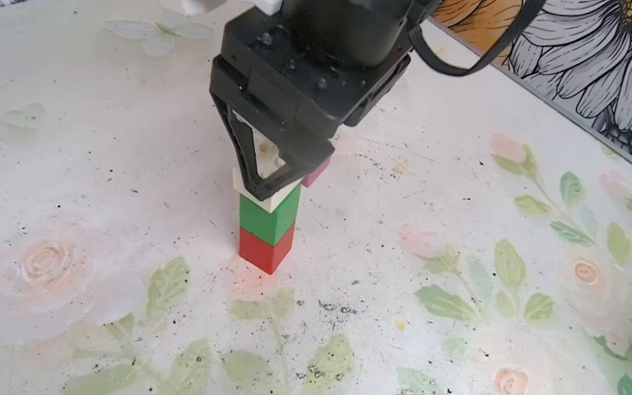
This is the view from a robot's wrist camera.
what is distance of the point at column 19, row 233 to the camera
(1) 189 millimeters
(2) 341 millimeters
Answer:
2
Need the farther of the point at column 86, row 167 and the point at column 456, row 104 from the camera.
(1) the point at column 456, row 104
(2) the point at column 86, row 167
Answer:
1
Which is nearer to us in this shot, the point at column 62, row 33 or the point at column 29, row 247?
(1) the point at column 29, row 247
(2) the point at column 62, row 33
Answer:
1
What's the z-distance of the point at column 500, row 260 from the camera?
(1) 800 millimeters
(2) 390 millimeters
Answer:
2
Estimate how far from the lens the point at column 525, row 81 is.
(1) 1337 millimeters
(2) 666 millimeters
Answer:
2
